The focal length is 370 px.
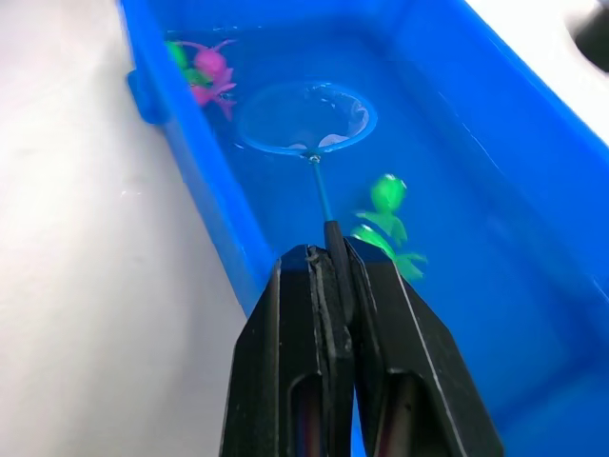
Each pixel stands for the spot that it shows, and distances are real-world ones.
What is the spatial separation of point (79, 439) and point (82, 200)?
0.381 feet

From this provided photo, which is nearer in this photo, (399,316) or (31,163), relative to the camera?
(399,316)

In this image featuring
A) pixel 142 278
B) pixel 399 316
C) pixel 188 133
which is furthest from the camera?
pixel 142 278

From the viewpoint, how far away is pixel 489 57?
0.214 metres

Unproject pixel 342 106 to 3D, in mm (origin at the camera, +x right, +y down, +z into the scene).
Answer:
(21, -69, 217)

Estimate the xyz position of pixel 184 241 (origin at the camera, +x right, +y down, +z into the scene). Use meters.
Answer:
(-0.064, 0.008, 0.198)

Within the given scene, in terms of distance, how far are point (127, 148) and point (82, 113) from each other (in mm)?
40

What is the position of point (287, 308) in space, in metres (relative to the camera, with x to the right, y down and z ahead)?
(-0.003, 0.014, 0.064)

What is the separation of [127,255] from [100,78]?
12.7 centimetres

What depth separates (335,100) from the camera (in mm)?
217

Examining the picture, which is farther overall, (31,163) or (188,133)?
(31,163)

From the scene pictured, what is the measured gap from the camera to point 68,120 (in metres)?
0.223

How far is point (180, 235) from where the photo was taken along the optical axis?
19.9cm

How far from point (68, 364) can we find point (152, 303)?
4.2 cm

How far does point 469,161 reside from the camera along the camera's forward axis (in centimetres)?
23.7

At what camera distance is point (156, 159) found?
0.217 m

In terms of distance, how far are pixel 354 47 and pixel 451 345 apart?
0.249 metres

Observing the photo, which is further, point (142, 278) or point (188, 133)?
point (142, 278)

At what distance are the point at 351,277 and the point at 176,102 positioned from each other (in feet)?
0.348

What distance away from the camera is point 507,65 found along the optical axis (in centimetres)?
20.8

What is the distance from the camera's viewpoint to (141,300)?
0.181 metres

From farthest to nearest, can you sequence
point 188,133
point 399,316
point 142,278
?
point 142,278
point 188,133
point 399,316

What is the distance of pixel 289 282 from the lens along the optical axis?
0.228 feet
